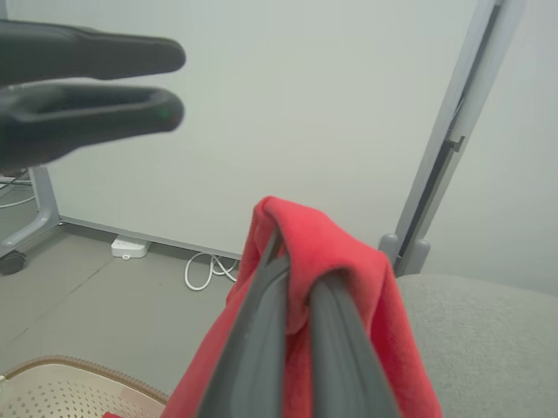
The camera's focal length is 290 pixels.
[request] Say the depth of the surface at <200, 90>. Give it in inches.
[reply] 24.5 inches
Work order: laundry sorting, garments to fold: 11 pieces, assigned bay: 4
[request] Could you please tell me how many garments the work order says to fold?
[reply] 11 pieces
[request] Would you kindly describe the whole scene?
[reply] A dark gripper holds up a piece of red fabric in the middle of the view, with other dark gripper-like parts at the upper left. Below it are a grey floor, part of a beige perforated basket and a rounded grey surface. Pale panels with a metal frame stand behind, with a white cable and a small white box on the floor near them.
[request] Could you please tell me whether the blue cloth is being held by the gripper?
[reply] The cloth held by the gripper is actually red, not blue.
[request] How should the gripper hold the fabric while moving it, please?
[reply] Gently but firmly, keeping it from snagging.
